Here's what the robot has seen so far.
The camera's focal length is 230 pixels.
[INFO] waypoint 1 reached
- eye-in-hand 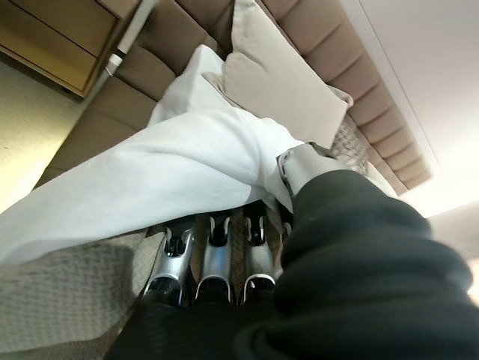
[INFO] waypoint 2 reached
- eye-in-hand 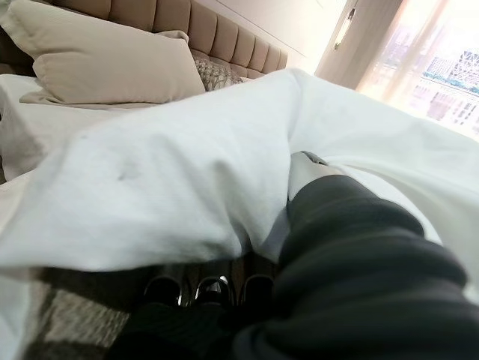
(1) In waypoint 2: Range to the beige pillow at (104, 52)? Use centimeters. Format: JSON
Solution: {"value_cm": 68.3}
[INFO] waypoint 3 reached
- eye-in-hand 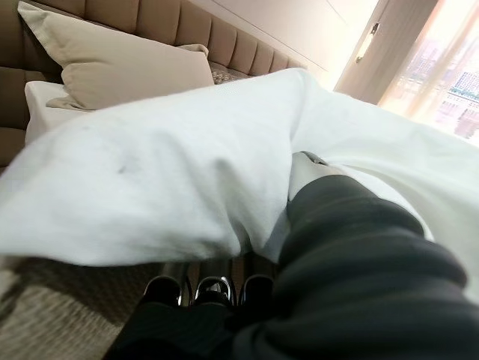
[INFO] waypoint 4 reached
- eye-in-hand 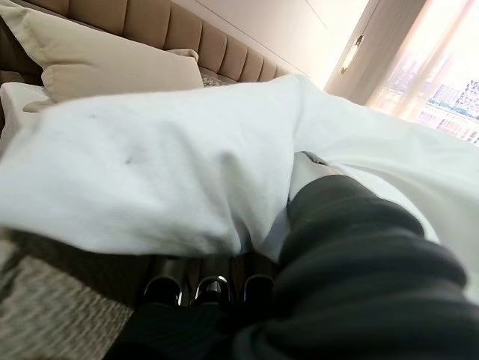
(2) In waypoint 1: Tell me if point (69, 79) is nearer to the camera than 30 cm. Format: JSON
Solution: {"value": false}
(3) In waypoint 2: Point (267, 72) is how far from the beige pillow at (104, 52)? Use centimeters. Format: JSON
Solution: {"value_cm": 129.7}
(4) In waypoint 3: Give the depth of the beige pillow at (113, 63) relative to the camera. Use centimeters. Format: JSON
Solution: {"value_cm": 70.2}
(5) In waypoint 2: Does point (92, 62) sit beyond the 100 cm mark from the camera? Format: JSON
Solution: {"value": false}
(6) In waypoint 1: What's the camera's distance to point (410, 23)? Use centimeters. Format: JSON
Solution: {"value_cm": 99.5}
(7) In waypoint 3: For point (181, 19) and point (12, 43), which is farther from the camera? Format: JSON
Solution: {"value": "point (181, 19)"}
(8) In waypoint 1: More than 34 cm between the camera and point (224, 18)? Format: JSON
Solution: {"value": true}
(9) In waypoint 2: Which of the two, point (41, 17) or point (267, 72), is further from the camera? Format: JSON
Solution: {"value": "point (267, 72)"}
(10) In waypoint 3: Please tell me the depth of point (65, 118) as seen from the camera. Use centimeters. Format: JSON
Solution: {"value_cm": 57.7}
